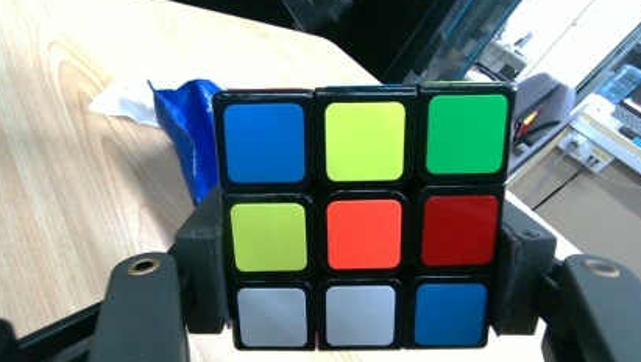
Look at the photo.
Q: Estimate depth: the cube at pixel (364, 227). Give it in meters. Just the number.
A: 0.075
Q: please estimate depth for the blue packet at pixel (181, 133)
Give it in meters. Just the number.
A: 0.185
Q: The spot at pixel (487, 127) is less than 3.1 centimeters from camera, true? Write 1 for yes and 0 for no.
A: 0
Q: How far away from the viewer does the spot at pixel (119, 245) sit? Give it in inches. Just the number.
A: 6.5
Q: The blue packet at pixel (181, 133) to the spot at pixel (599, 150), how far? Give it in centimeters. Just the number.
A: 158.6
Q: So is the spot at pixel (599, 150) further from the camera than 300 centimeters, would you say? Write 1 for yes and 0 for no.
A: 0
